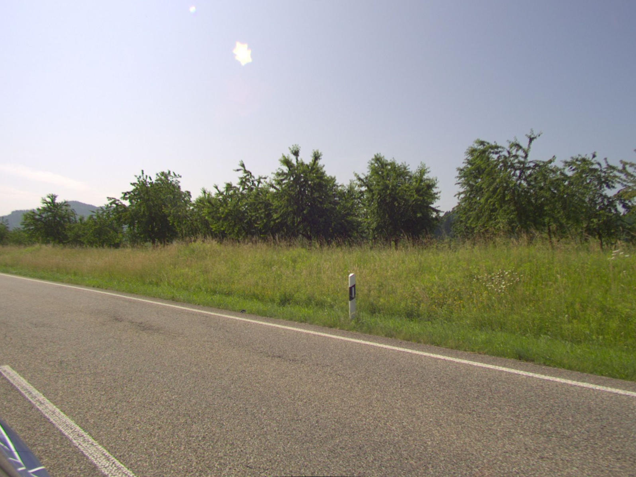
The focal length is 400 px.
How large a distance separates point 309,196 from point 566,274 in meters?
19.3

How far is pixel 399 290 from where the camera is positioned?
9363 millimetres

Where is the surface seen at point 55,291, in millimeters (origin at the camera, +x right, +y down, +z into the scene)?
(-8704, 1706, 13168)

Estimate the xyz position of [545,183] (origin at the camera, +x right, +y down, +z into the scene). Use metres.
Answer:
(12.37, -2.88, 21.48)

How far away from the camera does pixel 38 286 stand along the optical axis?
15.2m

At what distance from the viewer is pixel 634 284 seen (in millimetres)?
7239

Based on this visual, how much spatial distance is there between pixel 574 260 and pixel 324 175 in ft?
59.7

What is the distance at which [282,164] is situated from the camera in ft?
81.3

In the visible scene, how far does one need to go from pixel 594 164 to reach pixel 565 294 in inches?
868

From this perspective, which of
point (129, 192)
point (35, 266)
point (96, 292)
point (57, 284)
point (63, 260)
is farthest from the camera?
point (129, 192)

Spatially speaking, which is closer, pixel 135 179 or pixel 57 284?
pixel 57 284

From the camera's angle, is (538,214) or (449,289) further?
(538,214)

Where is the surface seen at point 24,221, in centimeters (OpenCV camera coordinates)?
(-3982, -224, 5389)

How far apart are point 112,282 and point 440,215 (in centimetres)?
1725

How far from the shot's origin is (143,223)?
37528mm

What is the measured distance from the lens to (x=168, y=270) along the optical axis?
17.0 metres

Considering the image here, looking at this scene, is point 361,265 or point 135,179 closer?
point 361,265

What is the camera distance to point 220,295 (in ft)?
40.7

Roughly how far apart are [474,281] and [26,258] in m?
37.0

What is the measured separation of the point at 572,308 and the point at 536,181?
1523cm

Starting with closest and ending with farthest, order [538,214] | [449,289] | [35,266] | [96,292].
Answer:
[449,289], [96,292], [538,214], [35,266]

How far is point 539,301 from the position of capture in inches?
294

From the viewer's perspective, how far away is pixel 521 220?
19.8 meters
